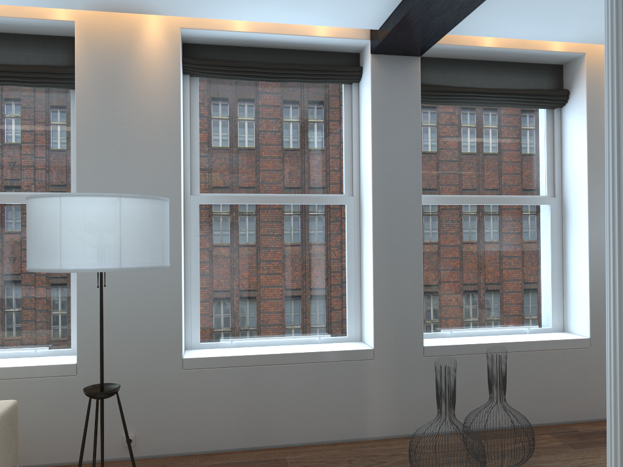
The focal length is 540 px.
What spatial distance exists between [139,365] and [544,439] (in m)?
3.00

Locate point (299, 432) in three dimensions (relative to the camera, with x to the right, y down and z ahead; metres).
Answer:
(-0.09, 1.45, 3.93)

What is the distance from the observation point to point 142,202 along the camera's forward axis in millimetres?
2640

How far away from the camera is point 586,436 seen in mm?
4040

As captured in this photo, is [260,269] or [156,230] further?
[260,269]

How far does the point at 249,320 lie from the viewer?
4.20 m

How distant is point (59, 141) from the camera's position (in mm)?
3990

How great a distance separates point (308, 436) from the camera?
394cm

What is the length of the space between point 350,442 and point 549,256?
234cm

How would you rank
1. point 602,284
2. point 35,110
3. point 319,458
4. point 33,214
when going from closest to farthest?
point 33,214 → point 319,458 → point 35,110 → point 602,284

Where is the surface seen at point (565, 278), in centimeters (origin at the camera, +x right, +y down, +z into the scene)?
(220, 39, 468)

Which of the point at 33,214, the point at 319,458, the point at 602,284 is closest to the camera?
the point at 33,214

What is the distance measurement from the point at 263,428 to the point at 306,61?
2807 millimetres

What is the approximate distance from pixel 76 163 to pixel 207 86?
117 cm

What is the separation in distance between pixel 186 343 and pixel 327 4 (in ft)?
8.56

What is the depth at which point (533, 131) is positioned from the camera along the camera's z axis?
472 centimetres

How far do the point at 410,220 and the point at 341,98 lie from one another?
45.6 inches

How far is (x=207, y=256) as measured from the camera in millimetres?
4146

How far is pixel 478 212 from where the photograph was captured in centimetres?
458

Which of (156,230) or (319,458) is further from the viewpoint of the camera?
(319,458)

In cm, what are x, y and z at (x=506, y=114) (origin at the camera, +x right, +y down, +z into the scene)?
(169, -103, 468)

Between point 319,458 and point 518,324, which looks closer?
point 319,458

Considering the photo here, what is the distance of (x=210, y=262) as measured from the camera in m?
4.15
